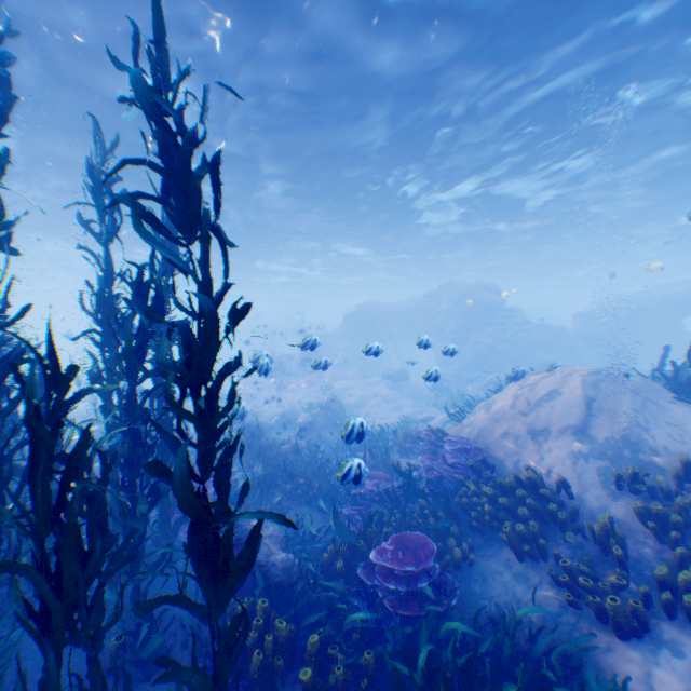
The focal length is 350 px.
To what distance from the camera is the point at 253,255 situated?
2958 cm

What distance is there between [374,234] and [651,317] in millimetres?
22697

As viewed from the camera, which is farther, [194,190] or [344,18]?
[344,18]

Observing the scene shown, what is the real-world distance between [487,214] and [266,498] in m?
21.0

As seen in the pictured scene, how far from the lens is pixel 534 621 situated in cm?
509

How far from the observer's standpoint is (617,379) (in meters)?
8.38

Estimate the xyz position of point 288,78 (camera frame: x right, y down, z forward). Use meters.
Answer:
(-1.73, -8.15, 10.54)

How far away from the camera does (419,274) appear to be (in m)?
40.0

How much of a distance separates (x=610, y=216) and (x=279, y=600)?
28882 mm

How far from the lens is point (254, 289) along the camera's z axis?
1806 inches

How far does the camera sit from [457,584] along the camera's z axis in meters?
5.75

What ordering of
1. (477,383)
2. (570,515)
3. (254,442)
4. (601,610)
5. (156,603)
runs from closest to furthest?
(156,603) < (601,610) < (570,515) < (254,442) < (477,383)

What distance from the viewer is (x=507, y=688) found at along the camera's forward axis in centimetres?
370

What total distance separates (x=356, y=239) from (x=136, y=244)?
16384 mm

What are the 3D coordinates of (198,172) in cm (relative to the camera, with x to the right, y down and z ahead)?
(-129, -151, 302)

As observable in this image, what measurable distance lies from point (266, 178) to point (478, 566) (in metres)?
17.0

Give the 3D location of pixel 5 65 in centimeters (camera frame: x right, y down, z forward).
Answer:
(-377, -311, 383)

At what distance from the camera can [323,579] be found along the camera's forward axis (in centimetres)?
596

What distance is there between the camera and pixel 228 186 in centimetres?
1720

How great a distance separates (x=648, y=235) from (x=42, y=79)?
37950mm

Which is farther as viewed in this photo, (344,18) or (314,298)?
(314,298)

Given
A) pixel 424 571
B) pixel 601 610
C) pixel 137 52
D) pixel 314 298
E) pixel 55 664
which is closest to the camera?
pixel 55 664
